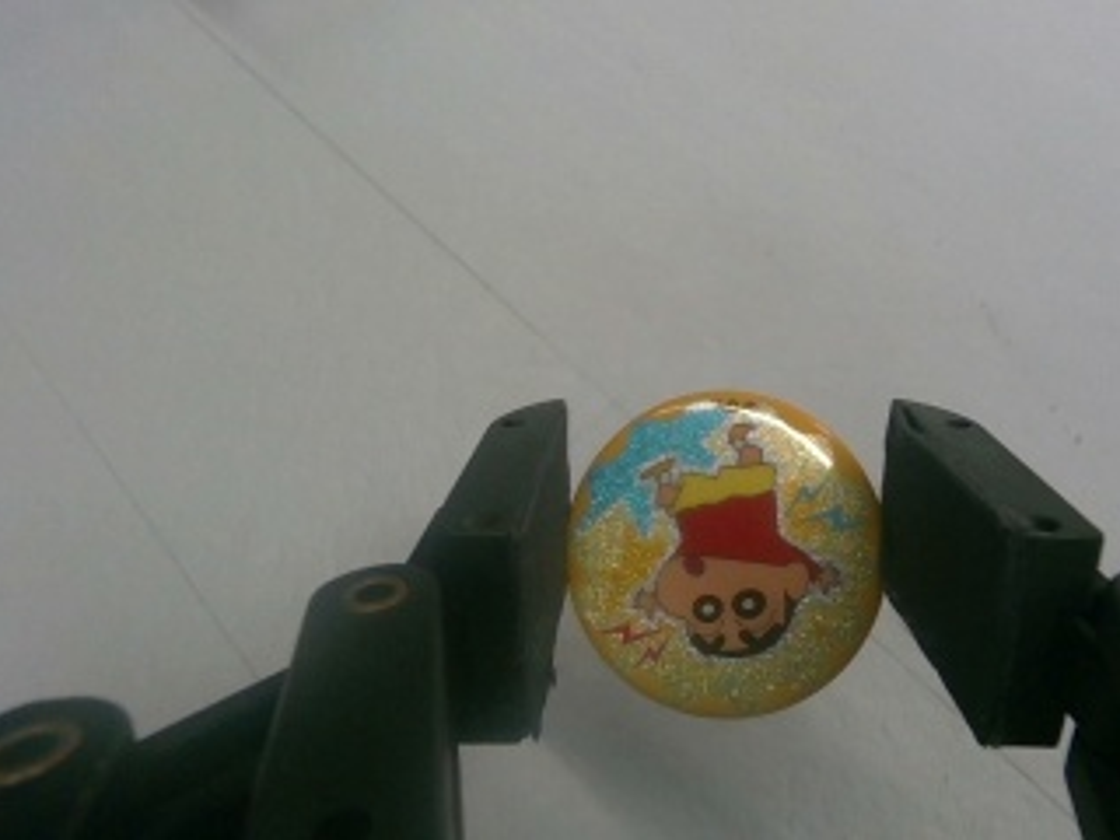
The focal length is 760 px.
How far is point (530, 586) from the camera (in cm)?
7.5
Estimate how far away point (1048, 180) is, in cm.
21.6
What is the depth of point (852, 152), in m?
0.220
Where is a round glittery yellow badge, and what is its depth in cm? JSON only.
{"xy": [726, 589], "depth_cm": 8.3}
